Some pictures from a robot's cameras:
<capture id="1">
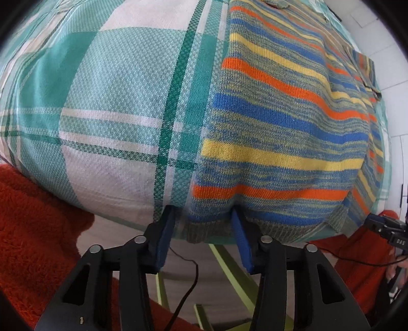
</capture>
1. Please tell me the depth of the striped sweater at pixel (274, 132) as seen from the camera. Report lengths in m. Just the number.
0.087
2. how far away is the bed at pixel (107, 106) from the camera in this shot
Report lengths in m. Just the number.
0.076
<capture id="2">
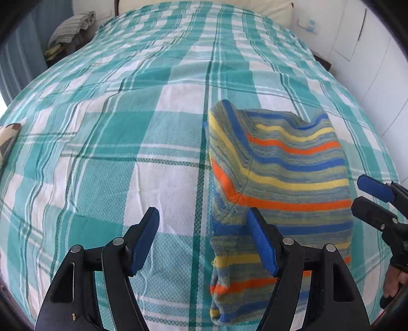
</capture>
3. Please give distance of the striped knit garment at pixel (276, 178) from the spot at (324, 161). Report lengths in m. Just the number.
0.084
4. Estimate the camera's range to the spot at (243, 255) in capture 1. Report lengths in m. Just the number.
0.073
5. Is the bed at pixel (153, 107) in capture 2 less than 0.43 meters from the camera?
yep
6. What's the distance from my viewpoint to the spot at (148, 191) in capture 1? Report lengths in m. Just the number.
0.097
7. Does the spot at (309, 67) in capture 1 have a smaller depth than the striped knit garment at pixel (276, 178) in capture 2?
yep
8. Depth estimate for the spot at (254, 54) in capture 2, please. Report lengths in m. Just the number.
0.426
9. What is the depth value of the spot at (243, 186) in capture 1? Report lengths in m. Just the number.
0.096
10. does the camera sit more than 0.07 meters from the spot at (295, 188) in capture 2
yep
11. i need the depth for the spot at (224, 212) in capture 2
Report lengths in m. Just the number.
0.123
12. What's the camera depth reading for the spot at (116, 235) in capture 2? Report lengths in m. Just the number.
0.131
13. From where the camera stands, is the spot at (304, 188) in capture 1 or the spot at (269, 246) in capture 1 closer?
spot at (269, 246) in capture 1
